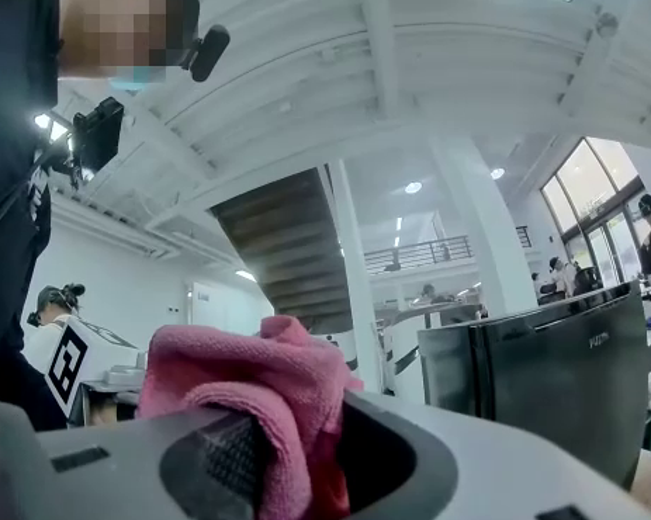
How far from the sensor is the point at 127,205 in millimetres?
1980

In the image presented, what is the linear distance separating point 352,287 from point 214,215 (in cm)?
184.8

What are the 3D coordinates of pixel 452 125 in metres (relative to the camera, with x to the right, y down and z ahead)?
(0.985, -1.059, 1.431)

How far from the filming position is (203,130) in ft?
5.110

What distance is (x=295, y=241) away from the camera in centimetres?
264.8

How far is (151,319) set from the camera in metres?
2.365

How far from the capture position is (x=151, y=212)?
2083 millimetres

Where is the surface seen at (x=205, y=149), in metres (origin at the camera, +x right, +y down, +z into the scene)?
(-1.107, -1.083, 1.764)

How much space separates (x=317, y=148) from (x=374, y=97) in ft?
2.167

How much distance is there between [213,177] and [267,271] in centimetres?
143.7

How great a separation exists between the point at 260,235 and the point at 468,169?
7.349ft

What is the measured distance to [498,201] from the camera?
116.7 cm

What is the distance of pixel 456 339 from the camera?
323 millimetres

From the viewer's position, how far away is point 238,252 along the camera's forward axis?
106.69 inches

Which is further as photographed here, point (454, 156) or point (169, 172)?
point (169, 172)

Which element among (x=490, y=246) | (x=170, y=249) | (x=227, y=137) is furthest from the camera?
(x=170, y=249)

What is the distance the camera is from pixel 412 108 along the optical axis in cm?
161.4

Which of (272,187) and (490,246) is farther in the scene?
(272,187)

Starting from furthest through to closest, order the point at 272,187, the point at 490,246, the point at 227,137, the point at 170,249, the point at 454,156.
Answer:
the point at 170,249 → the point at 272,187 → the point at 227,137 → the point at 454,156 → the point at 490,246

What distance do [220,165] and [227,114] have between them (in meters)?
0.607

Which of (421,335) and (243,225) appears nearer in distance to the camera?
(421,335)

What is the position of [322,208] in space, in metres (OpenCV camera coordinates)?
(-0.029, -0.582, 2.402)

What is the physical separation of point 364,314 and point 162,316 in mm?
2960
